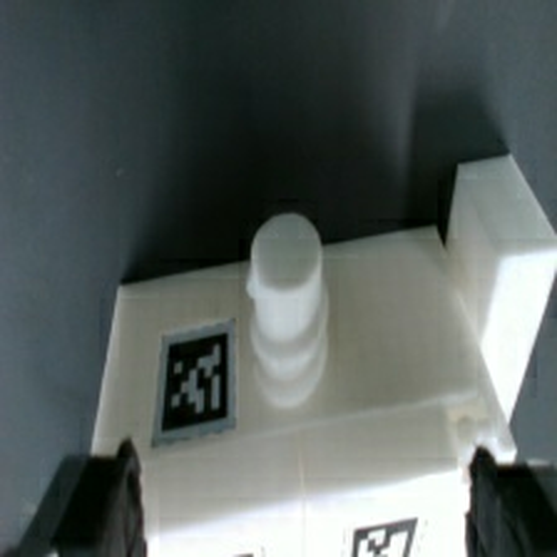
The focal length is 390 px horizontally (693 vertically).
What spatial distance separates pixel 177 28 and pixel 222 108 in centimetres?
1.8

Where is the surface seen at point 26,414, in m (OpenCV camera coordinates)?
(-0.109, 0.033, 0.167)

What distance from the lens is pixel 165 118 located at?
122 millimetres

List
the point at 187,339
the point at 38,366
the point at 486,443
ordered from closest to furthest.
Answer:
the point at 486,443 → the point at 187,339 → the point at 38,366

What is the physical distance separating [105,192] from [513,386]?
0.15 meters

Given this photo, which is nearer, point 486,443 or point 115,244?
point 486,443

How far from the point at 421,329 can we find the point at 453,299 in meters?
0.01

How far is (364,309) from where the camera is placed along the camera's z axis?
13.3 centimetres

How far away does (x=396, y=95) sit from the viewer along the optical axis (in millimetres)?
128

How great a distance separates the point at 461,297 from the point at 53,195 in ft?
0.45

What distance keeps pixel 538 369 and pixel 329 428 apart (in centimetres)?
13.5

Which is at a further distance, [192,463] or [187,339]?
[187,339]

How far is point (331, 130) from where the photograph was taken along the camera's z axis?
0.426 ft

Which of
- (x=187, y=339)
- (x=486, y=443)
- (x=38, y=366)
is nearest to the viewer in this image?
(x=486, y=443)

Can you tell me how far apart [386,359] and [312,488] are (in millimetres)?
35

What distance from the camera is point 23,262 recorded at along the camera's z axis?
0.14 meters

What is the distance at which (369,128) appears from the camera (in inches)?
5.16

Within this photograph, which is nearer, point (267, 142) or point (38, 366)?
point (267, 142)

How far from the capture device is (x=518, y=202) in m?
0.13

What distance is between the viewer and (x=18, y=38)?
4.29 inches

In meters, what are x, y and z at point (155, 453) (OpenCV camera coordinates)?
(-0.037, 0.029, 0.114)

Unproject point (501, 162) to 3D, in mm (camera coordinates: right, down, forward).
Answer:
(77, -22, 139)

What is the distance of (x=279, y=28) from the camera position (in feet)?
0.38
